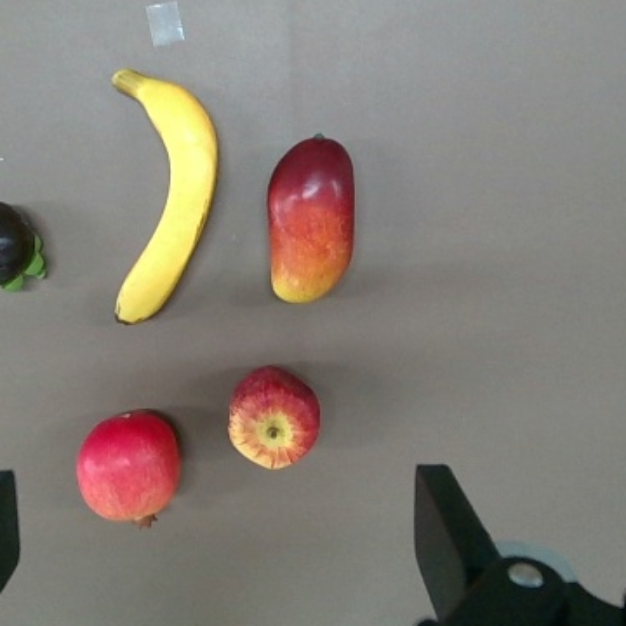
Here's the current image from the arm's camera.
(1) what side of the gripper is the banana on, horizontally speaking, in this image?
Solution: Left.
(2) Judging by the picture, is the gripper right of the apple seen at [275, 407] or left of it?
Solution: Left.
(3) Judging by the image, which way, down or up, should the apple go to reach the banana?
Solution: Up.
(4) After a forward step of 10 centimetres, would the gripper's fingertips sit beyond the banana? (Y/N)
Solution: N.
